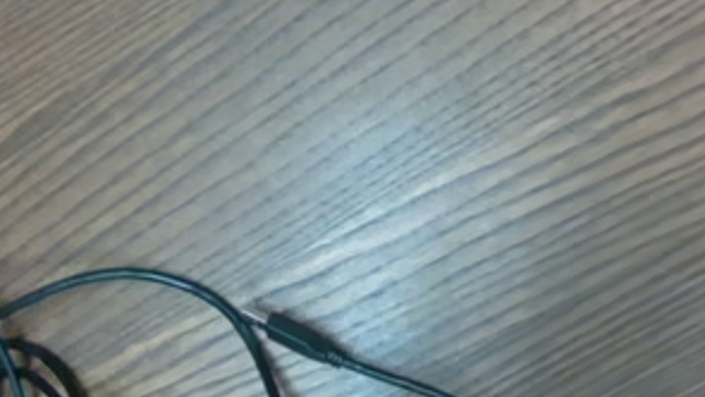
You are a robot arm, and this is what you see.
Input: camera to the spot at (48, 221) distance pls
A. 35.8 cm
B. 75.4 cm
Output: A
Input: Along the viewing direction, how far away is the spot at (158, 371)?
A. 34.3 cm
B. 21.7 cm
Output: A
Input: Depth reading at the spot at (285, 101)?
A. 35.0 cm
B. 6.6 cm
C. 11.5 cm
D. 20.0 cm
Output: A
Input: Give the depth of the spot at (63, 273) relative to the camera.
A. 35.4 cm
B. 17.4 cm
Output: A
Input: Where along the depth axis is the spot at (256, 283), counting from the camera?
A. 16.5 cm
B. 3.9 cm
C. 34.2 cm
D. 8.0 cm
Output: C
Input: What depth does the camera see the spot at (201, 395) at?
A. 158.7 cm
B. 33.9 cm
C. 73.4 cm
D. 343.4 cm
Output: B
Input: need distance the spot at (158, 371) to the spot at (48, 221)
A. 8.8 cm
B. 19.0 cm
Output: A
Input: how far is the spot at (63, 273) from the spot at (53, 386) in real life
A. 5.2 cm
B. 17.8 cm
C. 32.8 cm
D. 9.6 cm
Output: A
